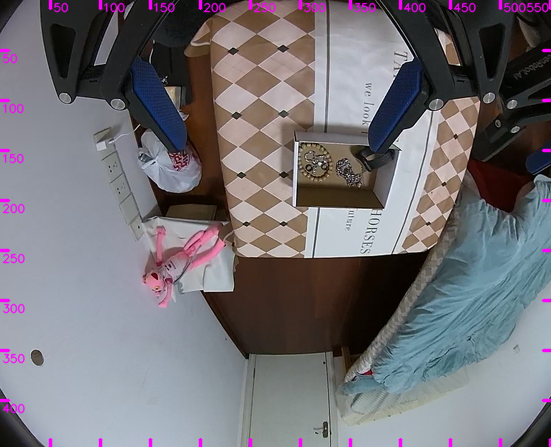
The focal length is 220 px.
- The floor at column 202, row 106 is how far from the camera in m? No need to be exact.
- Approximately 0.72 m.
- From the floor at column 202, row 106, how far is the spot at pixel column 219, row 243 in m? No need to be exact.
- About 0.55 m.
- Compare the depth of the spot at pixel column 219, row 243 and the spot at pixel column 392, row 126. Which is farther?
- The spot at pixel column 219, row 243 is the more distant one.
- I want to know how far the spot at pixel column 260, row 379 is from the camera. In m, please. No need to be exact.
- Looks like 1.93 m.
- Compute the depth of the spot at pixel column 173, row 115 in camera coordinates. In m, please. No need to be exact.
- Somewhere near 0.09 m.
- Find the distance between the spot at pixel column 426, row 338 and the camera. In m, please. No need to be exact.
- Depth: 0.69 m.
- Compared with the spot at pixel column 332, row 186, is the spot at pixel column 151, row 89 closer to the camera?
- yep
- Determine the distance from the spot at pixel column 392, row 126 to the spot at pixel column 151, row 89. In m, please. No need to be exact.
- Somewhere around 0.10 m.
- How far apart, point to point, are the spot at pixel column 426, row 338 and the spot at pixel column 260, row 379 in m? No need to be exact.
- Close to 1.90 m.
